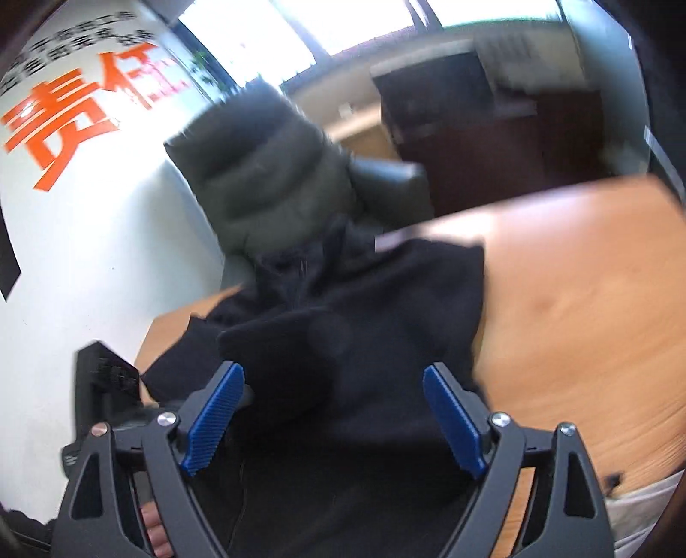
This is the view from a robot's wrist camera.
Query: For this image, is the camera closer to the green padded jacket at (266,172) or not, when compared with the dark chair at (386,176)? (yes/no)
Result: no
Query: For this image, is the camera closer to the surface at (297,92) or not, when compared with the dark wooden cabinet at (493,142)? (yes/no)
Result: no
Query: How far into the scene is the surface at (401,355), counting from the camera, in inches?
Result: about 10.1 inches
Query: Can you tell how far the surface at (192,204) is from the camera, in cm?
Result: about 101.0 centimeters
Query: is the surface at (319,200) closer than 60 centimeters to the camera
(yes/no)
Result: no
